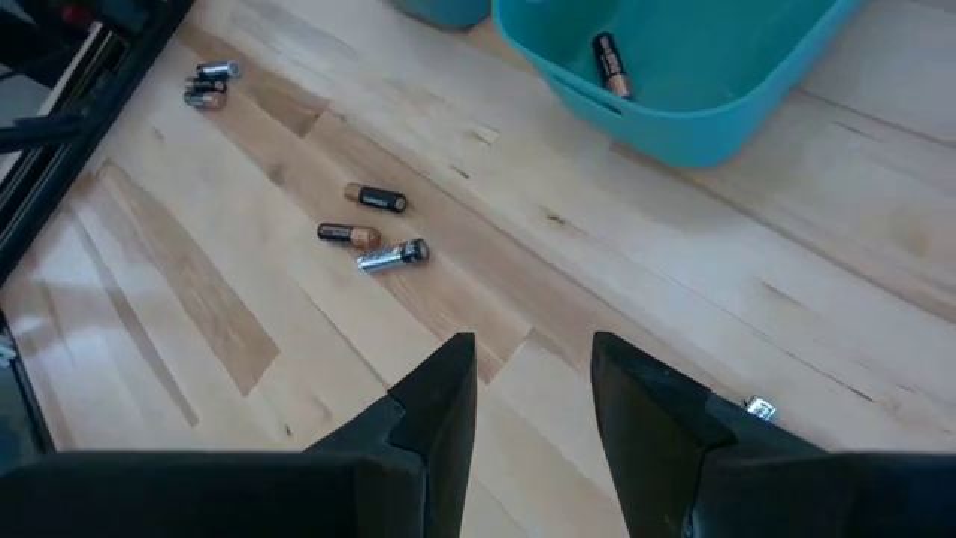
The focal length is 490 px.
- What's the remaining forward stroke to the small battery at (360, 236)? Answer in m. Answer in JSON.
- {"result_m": 0.230}
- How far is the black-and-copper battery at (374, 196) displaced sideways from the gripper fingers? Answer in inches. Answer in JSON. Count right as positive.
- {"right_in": -3.4}
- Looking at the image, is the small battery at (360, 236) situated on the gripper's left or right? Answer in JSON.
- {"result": "left"}
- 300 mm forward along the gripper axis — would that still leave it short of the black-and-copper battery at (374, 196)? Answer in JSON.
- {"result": false}
